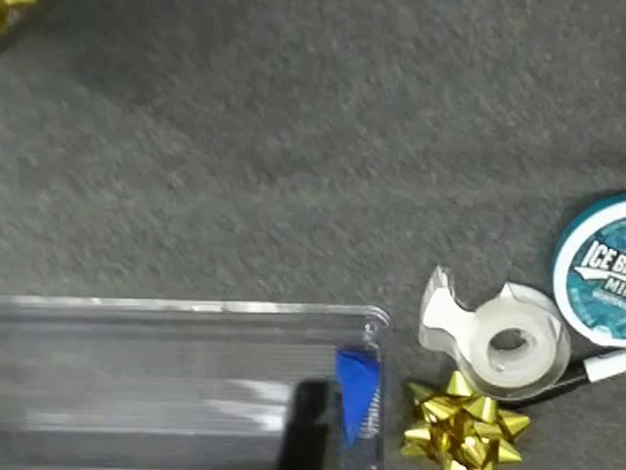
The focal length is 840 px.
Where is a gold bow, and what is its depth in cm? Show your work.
Pixel: (465, 431)
Edges: (415, 404), (506, 463)
Size in the image = √((506 - 415)² + (463 - 404)²) = 108 px
Actual size ≈ 6.2 cm
Distance = focal length × actual size / size in the image = 840 × 6.2 / 108 = 48.2 cm
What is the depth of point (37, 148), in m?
0.398
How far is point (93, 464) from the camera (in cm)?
48.9
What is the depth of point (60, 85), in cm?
38.3
